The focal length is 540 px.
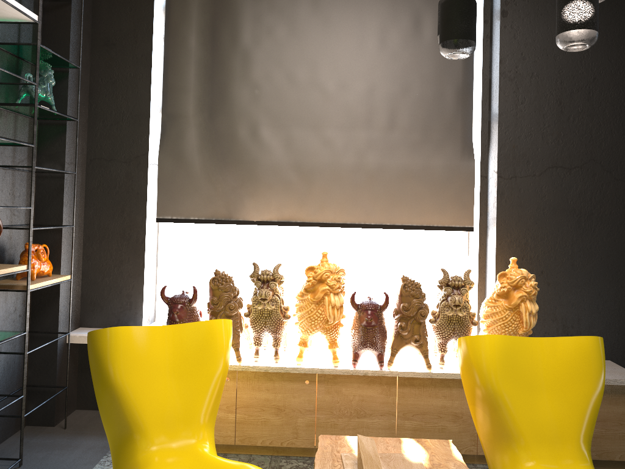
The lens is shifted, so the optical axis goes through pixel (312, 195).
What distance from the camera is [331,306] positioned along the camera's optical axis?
9.73ft

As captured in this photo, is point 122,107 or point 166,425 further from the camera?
point 122,107

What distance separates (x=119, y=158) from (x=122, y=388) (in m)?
1.91

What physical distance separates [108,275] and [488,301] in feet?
8.19

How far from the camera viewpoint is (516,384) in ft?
7.64

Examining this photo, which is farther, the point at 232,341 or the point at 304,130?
the point at 304,130

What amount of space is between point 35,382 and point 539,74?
3.77 m

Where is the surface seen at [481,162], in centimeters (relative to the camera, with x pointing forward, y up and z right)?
(368, 23, 115)

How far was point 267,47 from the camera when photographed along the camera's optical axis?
3731mm

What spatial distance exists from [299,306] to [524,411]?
1.26 m

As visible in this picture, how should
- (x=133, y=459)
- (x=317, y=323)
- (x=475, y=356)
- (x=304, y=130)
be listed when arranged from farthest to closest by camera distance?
1. (x=304, y=130)
2. (x=317, y=323)
3. (x=475, y=356)
4. (x=133, y=459)

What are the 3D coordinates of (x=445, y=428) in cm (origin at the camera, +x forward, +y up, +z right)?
(304, -131, 75)

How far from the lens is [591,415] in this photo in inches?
90.7

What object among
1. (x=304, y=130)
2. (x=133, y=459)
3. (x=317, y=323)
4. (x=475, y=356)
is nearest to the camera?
(x=133, y=459)

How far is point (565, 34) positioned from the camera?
20682mm

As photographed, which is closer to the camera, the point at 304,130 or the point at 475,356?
the point at 475,356

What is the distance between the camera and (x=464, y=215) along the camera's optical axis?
12.0 feet

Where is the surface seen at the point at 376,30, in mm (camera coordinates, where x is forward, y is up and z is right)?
(3728, 1135, 445)

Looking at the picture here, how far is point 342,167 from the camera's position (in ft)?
12.1

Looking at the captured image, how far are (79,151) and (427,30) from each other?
98.9 inches

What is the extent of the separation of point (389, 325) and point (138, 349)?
2089mm

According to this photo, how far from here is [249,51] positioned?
3.72 metres

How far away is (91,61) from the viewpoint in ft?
12.4
